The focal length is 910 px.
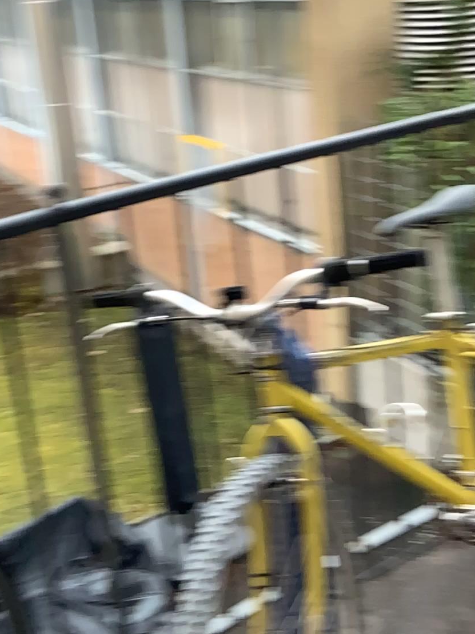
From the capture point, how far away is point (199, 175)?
67.0 inches

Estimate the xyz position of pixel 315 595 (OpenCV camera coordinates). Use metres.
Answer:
(0.15, 0.52, 1.77)

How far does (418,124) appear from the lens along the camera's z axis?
2.00 meters

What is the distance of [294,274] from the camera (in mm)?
1475

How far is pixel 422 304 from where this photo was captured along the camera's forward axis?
2.01m

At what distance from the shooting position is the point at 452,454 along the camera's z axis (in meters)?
2.12

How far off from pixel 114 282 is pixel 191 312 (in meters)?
0.17

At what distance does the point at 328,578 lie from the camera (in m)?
2.12

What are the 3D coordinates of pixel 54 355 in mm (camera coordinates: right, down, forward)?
(-317, 67, 1583)

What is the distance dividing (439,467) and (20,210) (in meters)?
1.18

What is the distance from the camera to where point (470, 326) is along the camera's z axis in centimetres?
205

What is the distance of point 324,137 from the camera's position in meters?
2.05

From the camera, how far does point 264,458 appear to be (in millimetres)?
1587

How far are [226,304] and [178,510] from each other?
0.36 metres

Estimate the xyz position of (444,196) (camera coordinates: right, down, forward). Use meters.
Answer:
(0.45, -0.26, 2.00)

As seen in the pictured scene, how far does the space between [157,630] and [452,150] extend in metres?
1.25
